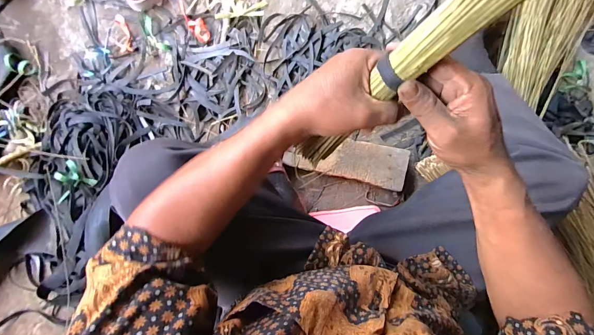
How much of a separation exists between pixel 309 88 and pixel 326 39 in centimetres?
53.6

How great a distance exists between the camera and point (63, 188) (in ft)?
2.453

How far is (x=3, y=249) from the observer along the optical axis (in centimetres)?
76.0

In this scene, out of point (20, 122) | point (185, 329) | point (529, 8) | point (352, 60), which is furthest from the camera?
point (20, 122)

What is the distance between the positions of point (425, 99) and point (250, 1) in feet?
2.410

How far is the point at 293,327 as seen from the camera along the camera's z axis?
0.277 meters

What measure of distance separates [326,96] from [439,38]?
4.16 inches

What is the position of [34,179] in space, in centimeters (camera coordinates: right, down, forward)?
(-66.4, 2.9, 78.5)

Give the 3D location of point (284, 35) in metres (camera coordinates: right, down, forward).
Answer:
(-0.030, -0.334, 0.788)

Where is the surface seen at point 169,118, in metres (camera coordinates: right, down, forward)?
(-0.360, -0.139, 0.878)

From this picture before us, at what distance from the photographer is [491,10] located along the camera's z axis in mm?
222

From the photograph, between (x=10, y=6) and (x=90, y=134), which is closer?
(x=90, y=134)

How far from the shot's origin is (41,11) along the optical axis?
868 mm

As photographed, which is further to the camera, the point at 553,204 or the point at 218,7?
the point at 218,7

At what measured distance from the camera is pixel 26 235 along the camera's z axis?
79.2 centimetres

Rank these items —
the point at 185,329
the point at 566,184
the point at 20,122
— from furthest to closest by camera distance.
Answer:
the point at 20,122 > the point at 566,184 > the point at 185,329

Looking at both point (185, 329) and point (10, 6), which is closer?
point (185, 329)

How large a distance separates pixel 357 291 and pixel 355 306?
17 millimetres

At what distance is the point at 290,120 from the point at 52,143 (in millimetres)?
779

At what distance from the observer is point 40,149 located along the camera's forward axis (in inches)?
31.39

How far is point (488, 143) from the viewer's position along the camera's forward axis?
28.9 cm

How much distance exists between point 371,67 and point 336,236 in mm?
288

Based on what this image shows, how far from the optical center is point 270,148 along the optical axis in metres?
0.310
